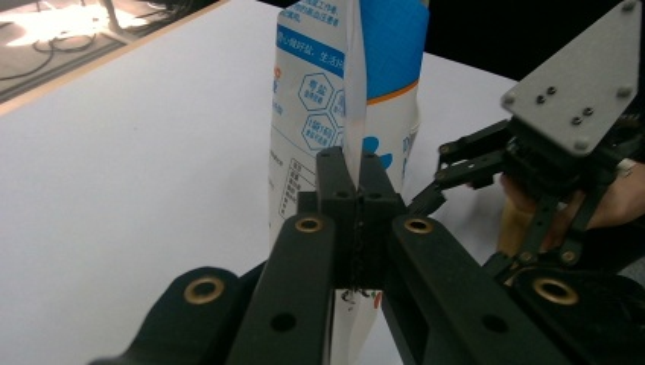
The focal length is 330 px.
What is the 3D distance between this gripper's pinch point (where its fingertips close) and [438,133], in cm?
31.1

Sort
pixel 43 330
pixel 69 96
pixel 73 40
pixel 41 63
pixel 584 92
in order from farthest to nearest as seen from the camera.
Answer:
pixel 73 40 > pixel 41 63 > pixel 69 96 > pixel 43 330 > pixel 584 92

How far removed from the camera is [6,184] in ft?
0.958

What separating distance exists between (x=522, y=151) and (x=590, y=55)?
6.6 cm

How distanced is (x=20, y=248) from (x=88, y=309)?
84 millimetres

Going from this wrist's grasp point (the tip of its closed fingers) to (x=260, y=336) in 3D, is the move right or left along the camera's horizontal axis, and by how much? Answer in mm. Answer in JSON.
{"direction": "left", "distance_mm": 19}

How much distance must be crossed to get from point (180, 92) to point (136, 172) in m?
0.133

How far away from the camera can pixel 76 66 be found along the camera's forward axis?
152.5 cm

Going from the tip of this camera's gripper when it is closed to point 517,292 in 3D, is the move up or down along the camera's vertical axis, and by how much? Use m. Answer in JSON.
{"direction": "down", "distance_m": 0.018}

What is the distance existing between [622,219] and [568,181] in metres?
0.062

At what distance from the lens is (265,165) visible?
0.333 meters

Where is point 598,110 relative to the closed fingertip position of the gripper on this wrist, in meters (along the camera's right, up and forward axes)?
(0.133, 0.039, 0.058)

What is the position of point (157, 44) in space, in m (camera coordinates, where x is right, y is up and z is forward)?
(-0.236, 0.197, 0.468)

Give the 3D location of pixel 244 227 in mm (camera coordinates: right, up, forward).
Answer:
(-67, -38, 283)

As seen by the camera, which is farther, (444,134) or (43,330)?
(444,134)

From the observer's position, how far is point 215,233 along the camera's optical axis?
277 millimetres

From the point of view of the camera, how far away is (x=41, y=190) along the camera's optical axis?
291 mm

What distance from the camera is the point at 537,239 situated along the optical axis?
208 millimetres

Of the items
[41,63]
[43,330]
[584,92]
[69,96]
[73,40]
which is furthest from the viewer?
[73,40]

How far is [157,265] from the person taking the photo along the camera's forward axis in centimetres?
25.5

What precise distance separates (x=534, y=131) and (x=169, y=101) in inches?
14.42

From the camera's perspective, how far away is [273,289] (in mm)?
58

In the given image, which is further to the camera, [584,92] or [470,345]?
[584,92]

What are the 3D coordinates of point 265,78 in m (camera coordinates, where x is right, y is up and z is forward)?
(-0.075, 0.137, 0.433)

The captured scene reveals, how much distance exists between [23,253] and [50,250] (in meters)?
0.018

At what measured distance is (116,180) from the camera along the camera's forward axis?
30.5cm

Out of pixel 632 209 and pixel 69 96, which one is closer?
pixel 632 209
